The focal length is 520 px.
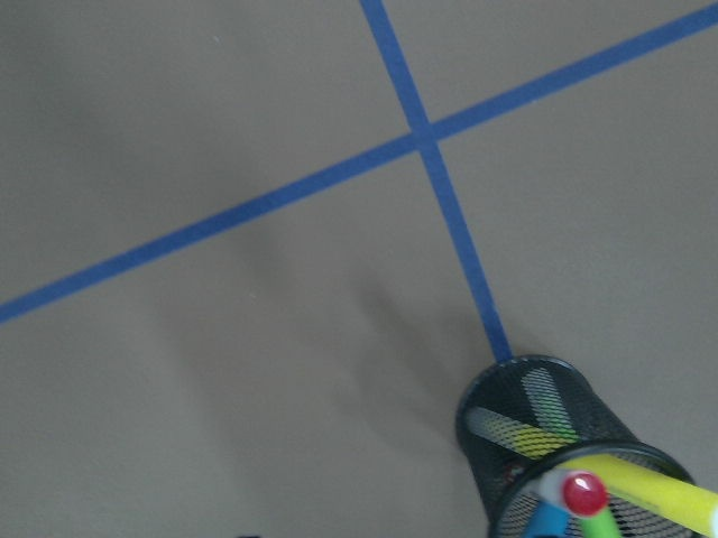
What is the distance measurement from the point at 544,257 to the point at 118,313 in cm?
23.9

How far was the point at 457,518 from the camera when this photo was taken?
1.067 ft

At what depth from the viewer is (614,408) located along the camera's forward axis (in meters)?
0.306

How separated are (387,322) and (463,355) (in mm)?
48

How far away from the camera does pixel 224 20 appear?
256 millimetres

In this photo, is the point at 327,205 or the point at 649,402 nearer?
the point at 327,205

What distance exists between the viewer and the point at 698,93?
0.264 m

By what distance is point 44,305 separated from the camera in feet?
0.956

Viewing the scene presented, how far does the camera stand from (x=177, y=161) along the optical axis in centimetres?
27.2

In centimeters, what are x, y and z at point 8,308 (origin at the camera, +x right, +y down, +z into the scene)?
(-19.7, 2.1, 29.2)

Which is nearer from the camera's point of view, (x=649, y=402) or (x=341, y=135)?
(x=341, y=135)

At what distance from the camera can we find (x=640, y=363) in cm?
30.0

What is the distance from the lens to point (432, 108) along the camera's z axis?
265 millimetres

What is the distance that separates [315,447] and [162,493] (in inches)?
3.97

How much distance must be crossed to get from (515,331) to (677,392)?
0.105 metres

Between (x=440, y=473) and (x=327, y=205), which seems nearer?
(x=327, y=205)

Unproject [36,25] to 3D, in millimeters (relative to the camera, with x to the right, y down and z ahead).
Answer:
(-160, -122, 256)

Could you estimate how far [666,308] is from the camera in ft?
0.958

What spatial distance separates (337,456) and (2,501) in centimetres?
21.2

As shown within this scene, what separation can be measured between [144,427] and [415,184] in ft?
0.699

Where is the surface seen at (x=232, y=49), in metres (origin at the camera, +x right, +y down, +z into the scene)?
(-0.063, -0.110, 0.259)
